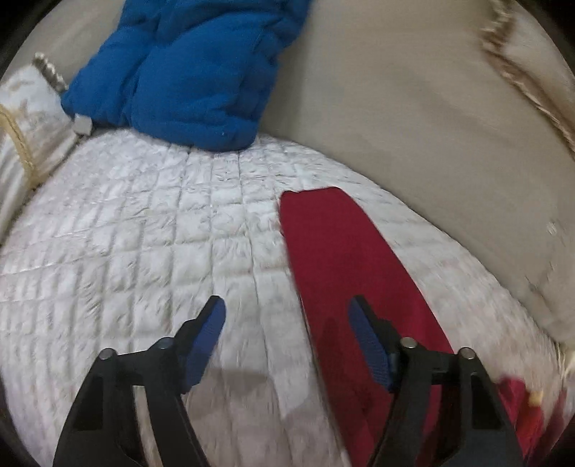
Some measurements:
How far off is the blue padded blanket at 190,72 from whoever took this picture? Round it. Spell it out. Nineteen centimetres.
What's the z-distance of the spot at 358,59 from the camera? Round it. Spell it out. Twenty centimetres.
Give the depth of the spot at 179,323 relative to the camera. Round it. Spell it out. Twelve centimetres.
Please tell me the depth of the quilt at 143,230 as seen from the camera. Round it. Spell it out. Sixteen centimetres.
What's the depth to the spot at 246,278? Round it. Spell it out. Fifteen centimetres.
